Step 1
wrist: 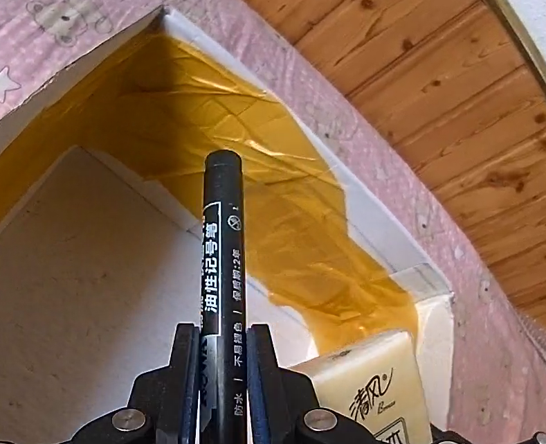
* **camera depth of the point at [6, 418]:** 15.8 cm
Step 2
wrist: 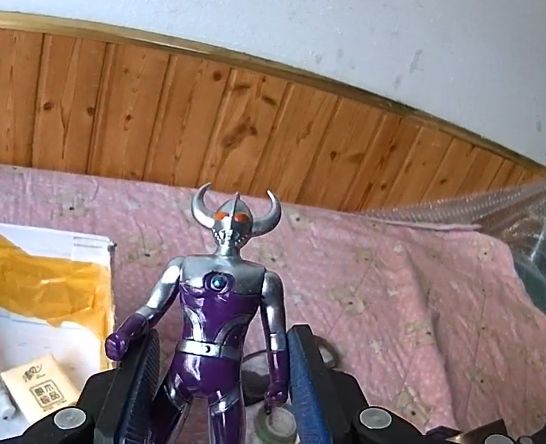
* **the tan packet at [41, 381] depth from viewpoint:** 29.8 cm
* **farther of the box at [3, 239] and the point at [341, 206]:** the point at [341, 206]
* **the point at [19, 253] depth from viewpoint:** 31.9 cm
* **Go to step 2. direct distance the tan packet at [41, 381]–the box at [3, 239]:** 12.4 cm
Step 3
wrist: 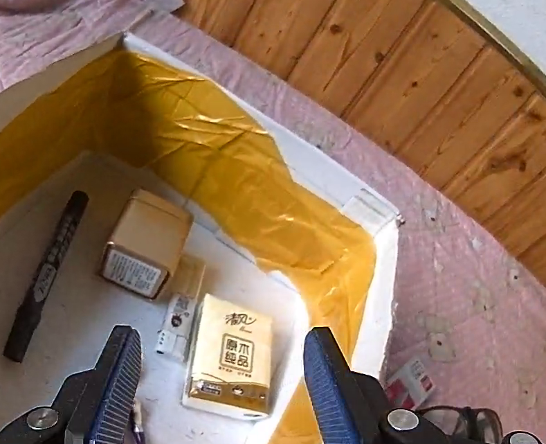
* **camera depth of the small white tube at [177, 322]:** 27.1 cm
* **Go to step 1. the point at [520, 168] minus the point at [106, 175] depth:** 25.7 cm
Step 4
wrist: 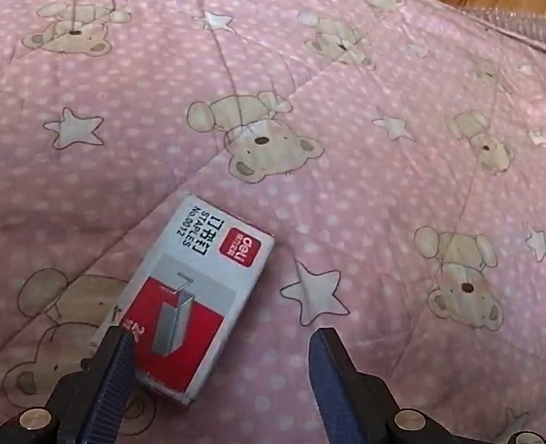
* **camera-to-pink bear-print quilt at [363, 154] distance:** 22.6 cm
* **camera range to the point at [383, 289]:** 18.3 cm
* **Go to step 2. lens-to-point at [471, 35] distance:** 66.5 cm
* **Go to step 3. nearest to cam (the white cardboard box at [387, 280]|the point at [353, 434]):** the point at [353, 434]
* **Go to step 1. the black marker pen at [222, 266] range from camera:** 12.8 cm
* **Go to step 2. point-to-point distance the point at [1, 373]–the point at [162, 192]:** 39.4 cm
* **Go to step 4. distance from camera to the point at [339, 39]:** 28.9 cm
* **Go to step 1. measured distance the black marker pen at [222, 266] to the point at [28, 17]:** 25.2 cm
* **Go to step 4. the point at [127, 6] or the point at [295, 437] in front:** the point at [295, 437]
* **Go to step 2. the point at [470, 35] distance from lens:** 66.4 cm
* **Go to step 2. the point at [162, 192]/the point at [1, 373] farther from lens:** the point at [162, 192]
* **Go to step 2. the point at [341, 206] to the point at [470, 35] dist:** 40.6 cm
